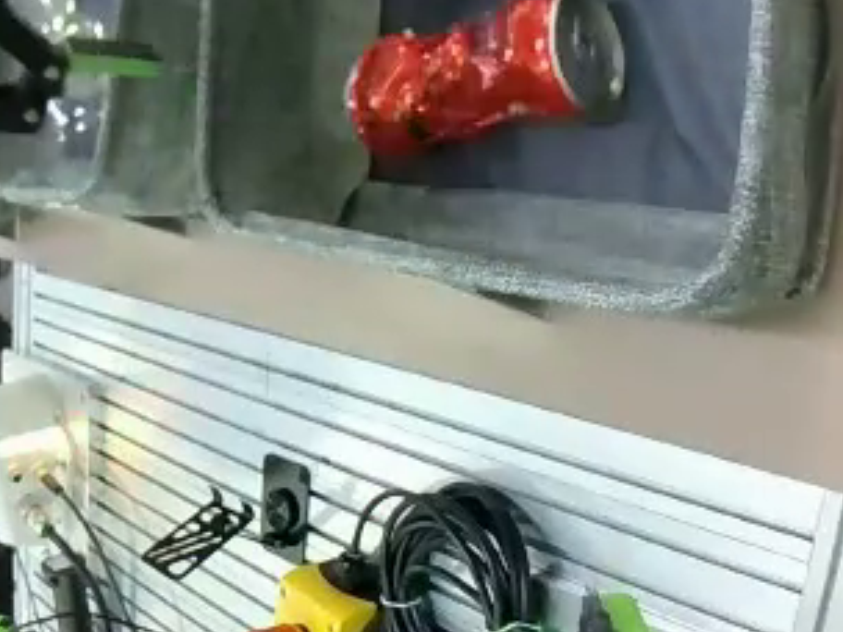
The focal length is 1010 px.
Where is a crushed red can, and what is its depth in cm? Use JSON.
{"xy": [547, 54], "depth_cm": 36.5}
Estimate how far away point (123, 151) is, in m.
0.520
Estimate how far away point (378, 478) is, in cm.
73.1
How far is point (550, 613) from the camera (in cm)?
60.5
